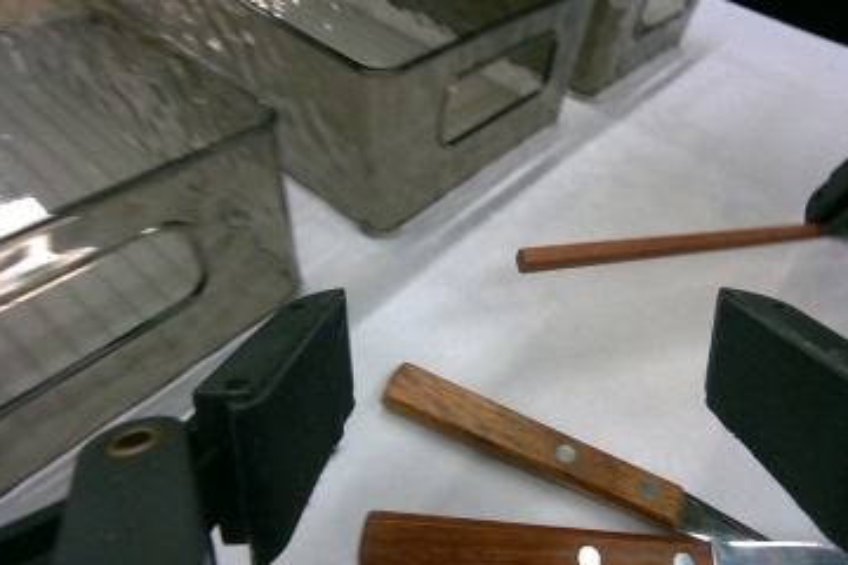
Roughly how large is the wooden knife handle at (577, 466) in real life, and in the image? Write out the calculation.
Actual span ≈ 9.8 cm
Edge pixels: (390, 381), (681, 513)
Apparent span = √((681 − 390)² + (513 − 381)²) = 320 px
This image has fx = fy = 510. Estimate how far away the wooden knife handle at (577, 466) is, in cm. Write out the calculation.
Distance from the camera = focal length × actual span / apparent span = 510 × 9.8 / 320 = 15.6 cm
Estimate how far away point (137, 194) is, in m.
0.118
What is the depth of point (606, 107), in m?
0.323
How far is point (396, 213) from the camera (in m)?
0.216
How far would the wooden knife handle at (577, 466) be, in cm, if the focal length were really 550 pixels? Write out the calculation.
Distance from the camera = focal length × actual span / apparent span = 550 × 9.8 / 320 = 16.8 cm
